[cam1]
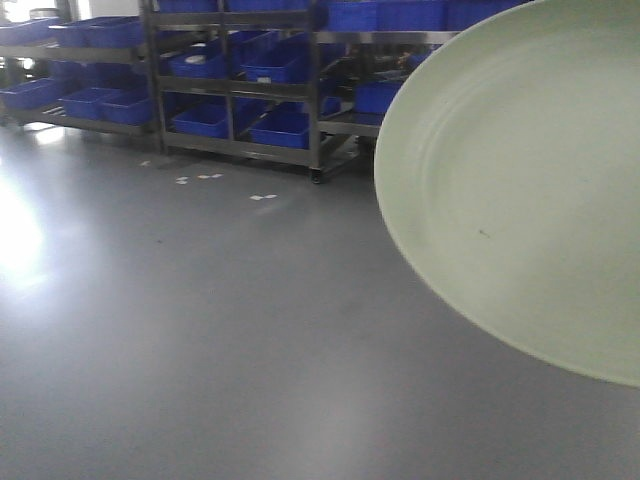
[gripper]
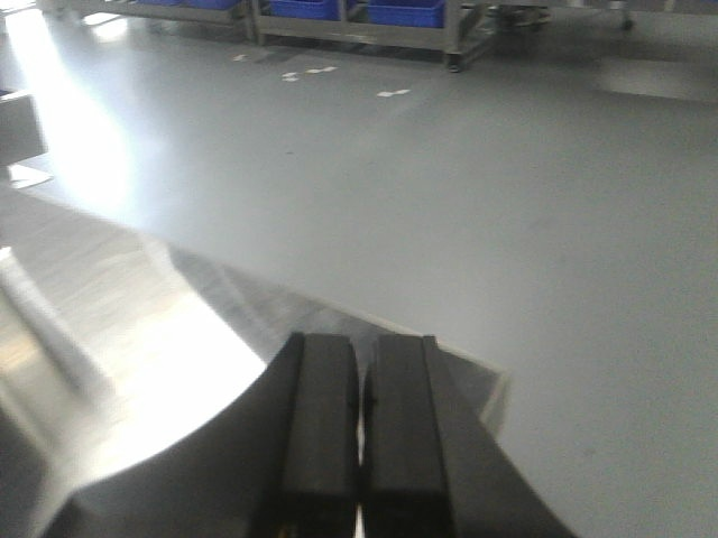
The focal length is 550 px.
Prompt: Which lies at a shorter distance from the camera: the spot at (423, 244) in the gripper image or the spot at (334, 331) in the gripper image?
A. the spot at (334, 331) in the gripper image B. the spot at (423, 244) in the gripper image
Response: A

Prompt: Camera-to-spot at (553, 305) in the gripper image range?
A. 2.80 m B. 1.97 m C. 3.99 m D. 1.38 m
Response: D

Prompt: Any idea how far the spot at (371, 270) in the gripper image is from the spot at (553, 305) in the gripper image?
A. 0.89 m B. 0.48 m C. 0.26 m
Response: B

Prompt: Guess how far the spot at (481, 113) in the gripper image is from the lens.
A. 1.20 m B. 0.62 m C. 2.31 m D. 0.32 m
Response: C

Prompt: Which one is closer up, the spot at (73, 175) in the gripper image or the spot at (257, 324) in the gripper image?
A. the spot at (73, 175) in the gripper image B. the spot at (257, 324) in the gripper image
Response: B

